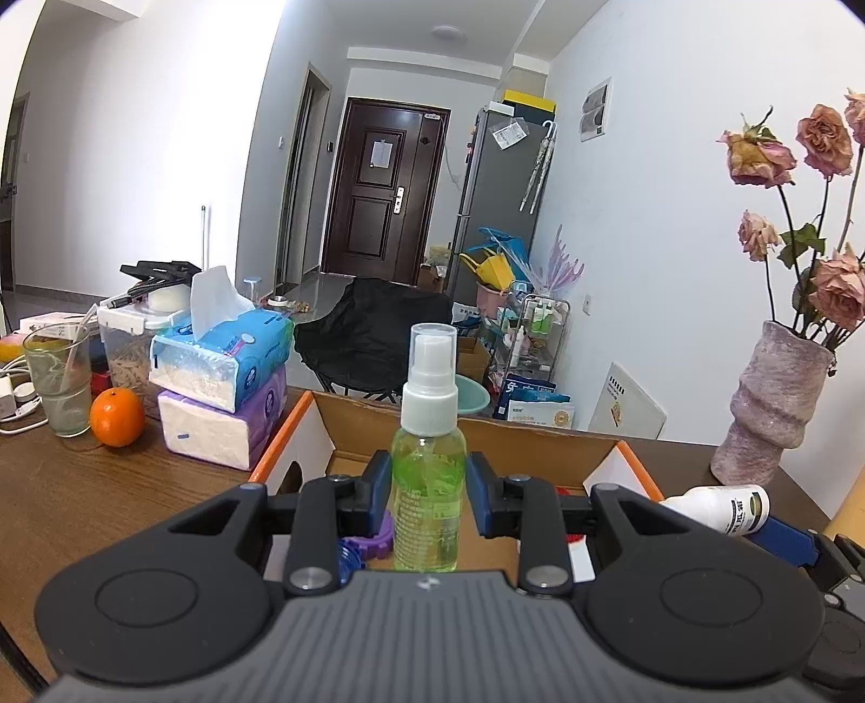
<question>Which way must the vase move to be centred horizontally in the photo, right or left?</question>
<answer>left</answer>
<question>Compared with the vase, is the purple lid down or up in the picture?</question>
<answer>down</answer>
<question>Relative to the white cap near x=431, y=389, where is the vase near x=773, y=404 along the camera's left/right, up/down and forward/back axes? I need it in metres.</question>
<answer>right: 0.441 m, down: 0.046 m, forward: 0.235 m</answer>
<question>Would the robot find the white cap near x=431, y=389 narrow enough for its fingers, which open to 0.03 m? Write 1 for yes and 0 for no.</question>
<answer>1</answer>
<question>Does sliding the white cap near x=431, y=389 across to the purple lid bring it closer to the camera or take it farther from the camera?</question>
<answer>farther</answer>
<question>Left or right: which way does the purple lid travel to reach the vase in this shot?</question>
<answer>right</answer>
